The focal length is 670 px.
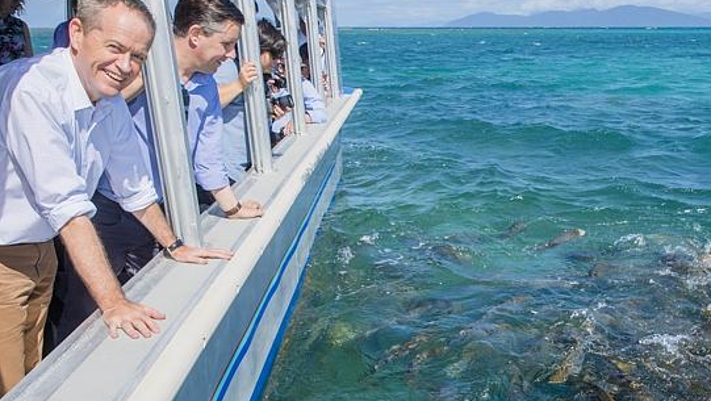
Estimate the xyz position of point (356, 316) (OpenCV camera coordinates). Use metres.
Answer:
(0.01, 1.10, 6.40)

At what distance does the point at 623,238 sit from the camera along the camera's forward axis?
28.6ft

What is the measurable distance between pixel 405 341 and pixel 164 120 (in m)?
3.21

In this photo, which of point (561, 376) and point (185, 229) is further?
point (561, 376)

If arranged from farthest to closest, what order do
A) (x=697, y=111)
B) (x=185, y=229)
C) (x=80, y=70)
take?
(x=697, y=111), (x=185, y=229), (x=80, y=70)

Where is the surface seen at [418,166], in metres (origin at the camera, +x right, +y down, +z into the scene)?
(1.21, -0.65, 12.88)

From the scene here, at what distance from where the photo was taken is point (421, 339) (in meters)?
5.92

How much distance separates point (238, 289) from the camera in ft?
11.5

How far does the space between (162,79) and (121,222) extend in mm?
942

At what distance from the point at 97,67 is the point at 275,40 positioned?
3.26 m

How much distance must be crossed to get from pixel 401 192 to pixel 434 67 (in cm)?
3042

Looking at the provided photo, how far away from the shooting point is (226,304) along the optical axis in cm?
328

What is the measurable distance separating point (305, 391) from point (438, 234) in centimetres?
422

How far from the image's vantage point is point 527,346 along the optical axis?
5816 millimetres

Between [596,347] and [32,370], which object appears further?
[596,347]

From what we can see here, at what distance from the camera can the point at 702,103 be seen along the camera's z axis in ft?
72.8

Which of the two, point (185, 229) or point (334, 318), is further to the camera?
point (334, 318)

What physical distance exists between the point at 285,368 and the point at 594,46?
247 feet

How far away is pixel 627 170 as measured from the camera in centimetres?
1260

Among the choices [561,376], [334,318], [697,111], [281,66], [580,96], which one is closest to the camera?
[561,376]

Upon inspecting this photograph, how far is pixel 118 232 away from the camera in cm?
394

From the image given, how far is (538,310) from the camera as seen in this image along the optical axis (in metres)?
6.52

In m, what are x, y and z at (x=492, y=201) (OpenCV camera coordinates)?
(2.13, 0.02, 10.47)
